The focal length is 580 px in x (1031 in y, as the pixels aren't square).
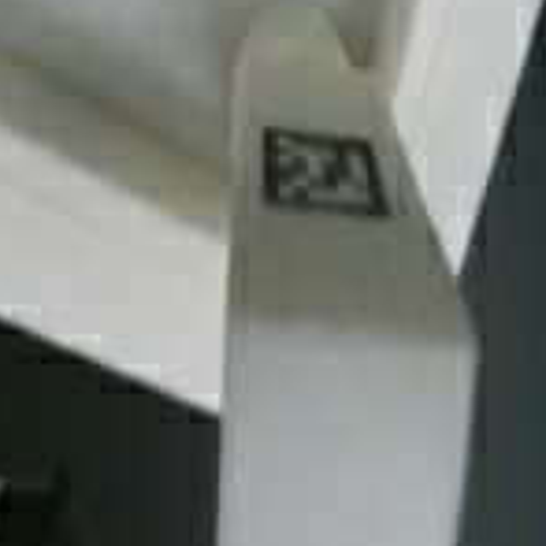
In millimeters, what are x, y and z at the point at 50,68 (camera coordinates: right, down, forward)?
(-59, -30, 155)

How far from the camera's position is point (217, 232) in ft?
0.473

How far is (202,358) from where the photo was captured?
151 millimetres

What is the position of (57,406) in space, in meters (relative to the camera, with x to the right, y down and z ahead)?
(-0.067, 0.023, 0.185)

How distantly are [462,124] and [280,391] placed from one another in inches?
3.43

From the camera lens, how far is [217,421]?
7.50 inches

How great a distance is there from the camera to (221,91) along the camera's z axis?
15.9cm

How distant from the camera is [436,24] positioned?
133 millimetres

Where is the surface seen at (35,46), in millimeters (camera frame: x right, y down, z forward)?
(-62, -33, 153)

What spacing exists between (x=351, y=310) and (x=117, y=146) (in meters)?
0.094

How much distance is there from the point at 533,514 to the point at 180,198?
144 millimetres

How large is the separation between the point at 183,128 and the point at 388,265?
0.094 metres

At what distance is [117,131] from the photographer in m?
0.154

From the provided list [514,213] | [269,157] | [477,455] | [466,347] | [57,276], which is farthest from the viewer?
[477,455]

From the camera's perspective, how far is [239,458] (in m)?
0.072

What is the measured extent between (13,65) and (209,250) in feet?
0.194

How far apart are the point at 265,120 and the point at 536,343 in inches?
4.96

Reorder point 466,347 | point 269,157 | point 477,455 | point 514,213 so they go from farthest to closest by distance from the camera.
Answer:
point 477,455
point 514,213
point 269,157
point 466,347

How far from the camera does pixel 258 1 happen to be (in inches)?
6.05

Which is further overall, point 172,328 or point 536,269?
point 536,269

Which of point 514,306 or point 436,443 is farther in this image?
point 514,306

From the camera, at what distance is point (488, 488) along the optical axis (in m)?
0.206

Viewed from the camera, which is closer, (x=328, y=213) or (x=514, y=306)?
(x=328, y=213)
